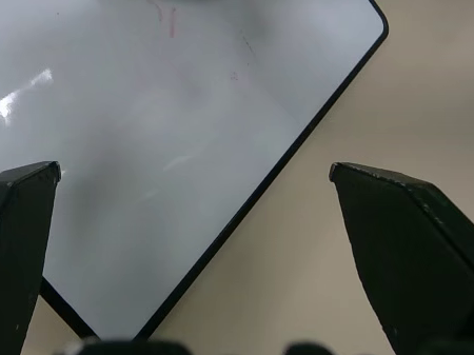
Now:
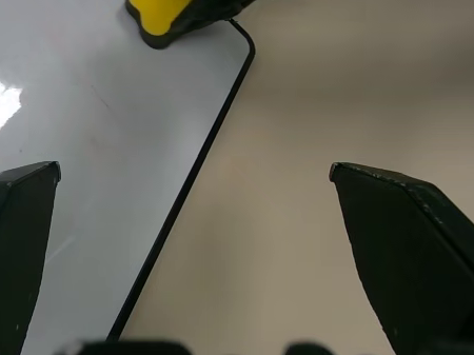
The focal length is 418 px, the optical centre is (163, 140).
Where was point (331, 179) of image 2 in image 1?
on the gripper
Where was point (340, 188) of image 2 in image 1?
on the gripper
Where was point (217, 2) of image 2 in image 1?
moved
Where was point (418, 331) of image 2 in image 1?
on the gripper
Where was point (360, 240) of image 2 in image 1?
on the gripper
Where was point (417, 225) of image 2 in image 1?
on the gripper
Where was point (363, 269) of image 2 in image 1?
on the gripper
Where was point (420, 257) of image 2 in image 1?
on the gripper
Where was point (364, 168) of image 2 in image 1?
on the gripper
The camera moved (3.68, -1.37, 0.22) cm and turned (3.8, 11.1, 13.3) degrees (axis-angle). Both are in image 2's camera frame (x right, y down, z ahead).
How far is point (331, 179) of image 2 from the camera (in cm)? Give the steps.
Match in image 1: it moves with the camera, so can't triangulate
Estimated depth ≈ 10.7 cm
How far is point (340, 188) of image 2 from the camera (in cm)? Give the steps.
Match in image 1: it moves with the camera, so can't triangulate
Estimated depth ≈ 10.2 cm
